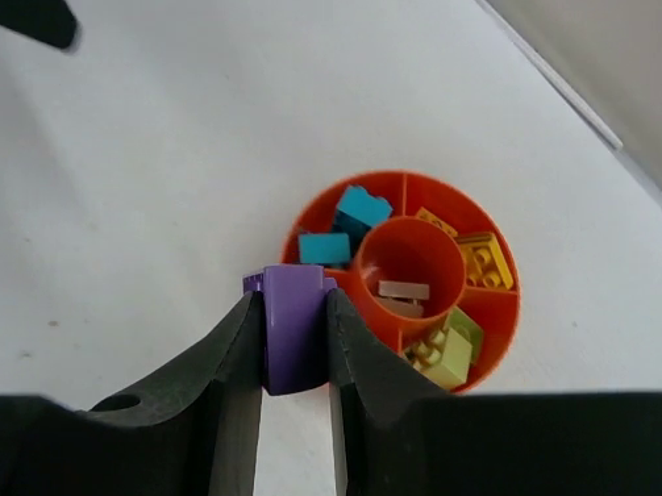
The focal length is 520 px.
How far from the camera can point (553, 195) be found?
46.0 centimetres

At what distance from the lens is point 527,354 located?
0.407 metres

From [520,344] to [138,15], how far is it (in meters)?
0.440

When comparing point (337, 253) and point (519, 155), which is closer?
point (337, 253)

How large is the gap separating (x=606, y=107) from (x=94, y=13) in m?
0.497

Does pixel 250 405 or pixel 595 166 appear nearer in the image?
pixel 250 405

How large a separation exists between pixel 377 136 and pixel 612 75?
0.237 metres

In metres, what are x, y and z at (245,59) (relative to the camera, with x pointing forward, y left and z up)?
(0.467, 0.078, 0.172)

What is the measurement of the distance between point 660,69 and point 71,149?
19.77 inches

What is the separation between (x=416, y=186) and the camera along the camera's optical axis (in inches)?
13.57

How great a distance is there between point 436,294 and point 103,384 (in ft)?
0.773

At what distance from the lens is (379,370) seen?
0.089 metres

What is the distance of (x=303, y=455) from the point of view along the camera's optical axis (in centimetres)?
36.1

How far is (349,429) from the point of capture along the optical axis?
3.14 inches

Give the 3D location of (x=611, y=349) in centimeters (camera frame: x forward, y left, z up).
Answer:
(41.8, -22.2, -8.0)

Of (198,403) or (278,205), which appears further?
(278,205)

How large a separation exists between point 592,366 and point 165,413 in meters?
0.417

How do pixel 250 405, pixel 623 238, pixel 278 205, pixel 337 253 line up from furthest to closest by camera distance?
pixel 623 238 > pixel 278 205 > pixel 337 253 > pixel 250 405

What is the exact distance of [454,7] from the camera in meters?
0.524

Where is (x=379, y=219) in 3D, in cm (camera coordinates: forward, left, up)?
(32.9, -3.0, 1.8)

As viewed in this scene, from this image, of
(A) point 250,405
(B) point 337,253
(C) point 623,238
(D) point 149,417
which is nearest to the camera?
(D) point 149,417

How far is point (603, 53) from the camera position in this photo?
1.597 feet

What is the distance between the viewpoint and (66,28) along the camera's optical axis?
208 millimetres
